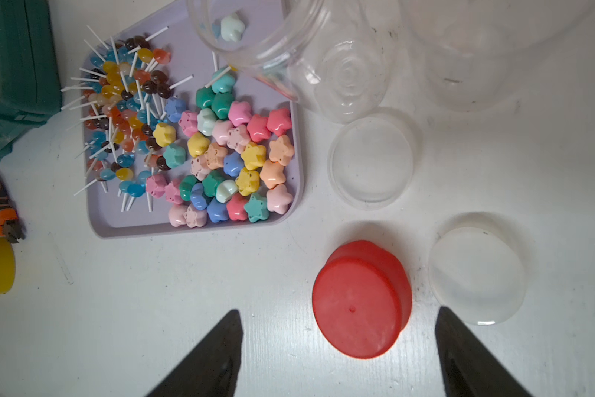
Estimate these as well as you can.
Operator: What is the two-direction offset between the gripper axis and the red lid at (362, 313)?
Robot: Right 0.019 m; down 0.059 m.
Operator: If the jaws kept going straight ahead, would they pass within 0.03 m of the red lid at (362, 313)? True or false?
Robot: False.
